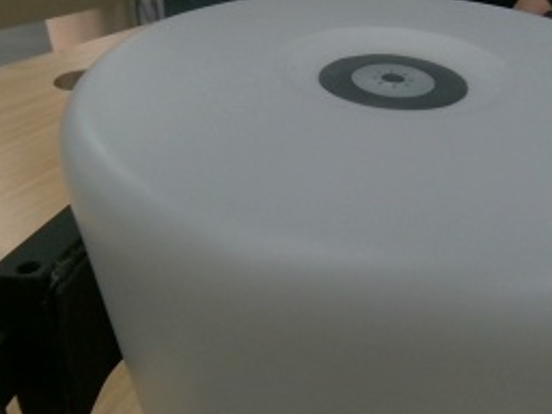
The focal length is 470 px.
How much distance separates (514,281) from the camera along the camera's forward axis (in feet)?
0.146

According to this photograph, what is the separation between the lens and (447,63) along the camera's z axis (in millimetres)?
74

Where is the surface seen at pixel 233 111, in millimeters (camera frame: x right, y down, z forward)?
(-6, -13, 64)

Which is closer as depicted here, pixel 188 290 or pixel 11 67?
pixel 188 290

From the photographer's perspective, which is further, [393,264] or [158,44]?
[158,44]

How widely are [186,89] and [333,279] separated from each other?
37 mm

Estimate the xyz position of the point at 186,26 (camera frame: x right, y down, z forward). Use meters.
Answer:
(-0.016, -0.032, 0.083)

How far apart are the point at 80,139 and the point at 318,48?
4.0cm

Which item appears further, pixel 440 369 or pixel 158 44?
pixel 158 44

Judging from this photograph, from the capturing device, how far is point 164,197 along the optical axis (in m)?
0.053

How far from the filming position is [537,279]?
0.044 meters

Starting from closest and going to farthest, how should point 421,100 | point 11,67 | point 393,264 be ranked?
point 393,264
point 421,100
point 11,67

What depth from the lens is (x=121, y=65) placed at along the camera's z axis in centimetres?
7.2

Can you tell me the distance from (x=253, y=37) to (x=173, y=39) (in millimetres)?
13

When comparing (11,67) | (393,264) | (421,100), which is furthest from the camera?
(11,67)

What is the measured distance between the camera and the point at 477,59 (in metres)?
0.073

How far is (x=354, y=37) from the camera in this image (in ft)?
0.262

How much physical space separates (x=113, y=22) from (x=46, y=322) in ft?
6.097

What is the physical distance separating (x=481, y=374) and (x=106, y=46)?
550mm

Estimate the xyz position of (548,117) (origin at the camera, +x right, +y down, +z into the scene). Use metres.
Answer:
(0.037, -0.012, 0.060)

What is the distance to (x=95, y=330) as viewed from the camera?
0.083 m

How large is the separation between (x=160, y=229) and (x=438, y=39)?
0.190 feet

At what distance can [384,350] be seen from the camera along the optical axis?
47 mm
